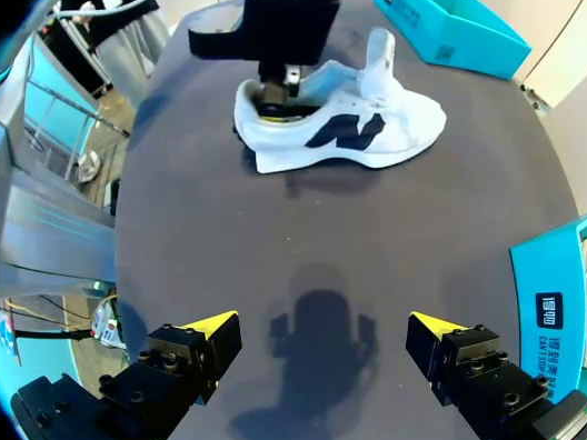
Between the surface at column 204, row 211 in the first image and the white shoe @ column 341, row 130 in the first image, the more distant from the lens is the surface at column 204, row 211 in the first image.
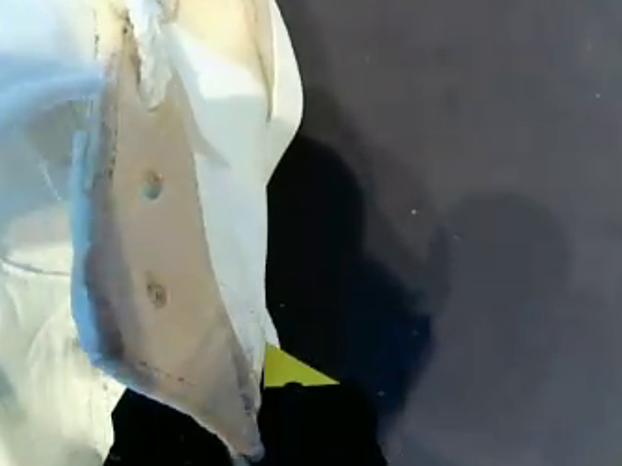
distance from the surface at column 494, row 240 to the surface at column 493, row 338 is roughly 0.05 m
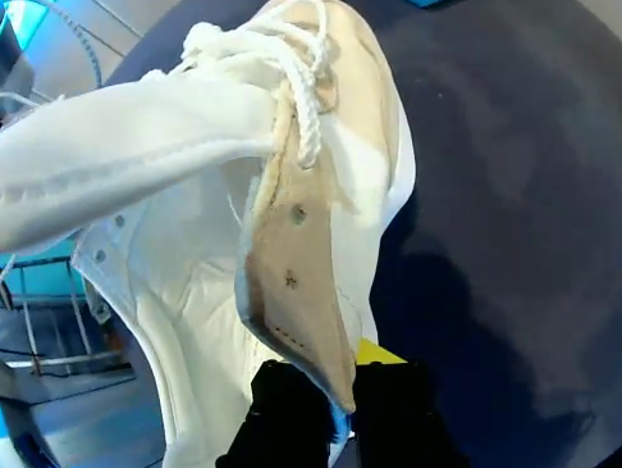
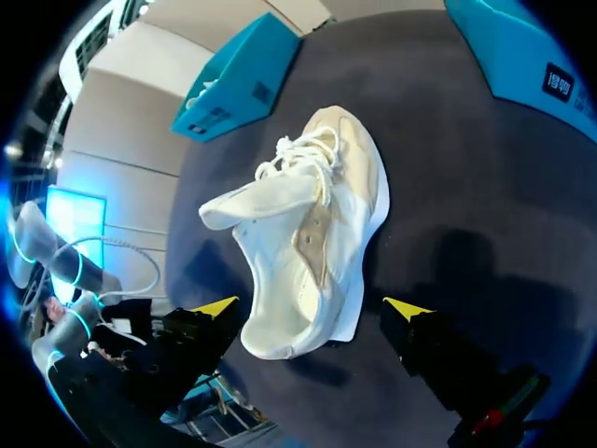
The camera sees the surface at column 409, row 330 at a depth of 0.07 m.
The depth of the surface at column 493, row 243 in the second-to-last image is 0.19 m.
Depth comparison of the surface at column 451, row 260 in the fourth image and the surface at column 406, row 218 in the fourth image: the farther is the surface at column 406, row 218 in the fourth image.
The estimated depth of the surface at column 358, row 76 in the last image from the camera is 0.25 m.
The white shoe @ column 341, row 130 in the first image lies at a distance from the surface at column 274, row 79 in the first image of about 0.11 m.
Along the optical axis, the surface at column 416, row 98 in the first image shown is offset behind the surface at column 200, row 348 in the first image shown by 0.19 m.
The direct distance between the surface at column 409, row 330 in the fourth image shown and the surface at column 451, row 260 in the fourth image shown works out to 0.14 m.
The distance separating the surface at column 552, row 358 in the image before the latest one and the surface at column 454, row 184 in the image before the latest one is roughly 0.19 m.
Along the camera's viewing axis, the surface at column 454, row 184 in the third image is 0.21 m out.
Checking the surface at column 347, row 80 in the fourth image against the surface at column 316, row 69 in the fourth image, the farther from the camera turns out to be the surface at column 316, row 69 in the fourth image.
